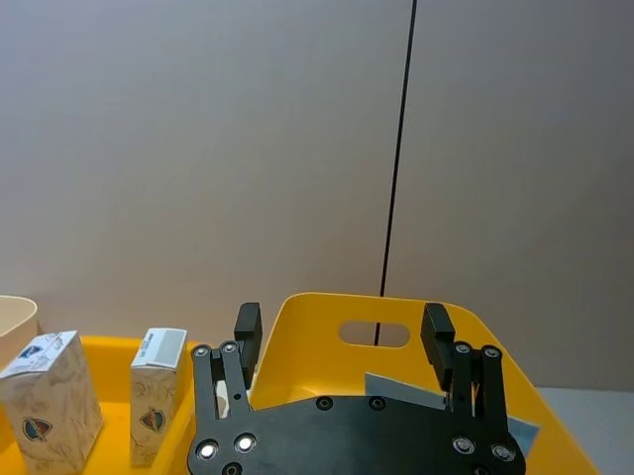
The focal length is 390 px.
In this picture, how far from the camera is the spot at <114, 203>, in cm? Roughly 42.5 cm.
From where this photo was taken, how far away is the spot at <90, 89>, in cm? Roughly 39.4 cm.
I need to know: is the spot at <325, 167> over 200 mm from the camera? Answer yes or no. Yes.
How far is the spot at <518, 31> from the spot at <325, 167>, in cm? Roughly 23.2 cm.
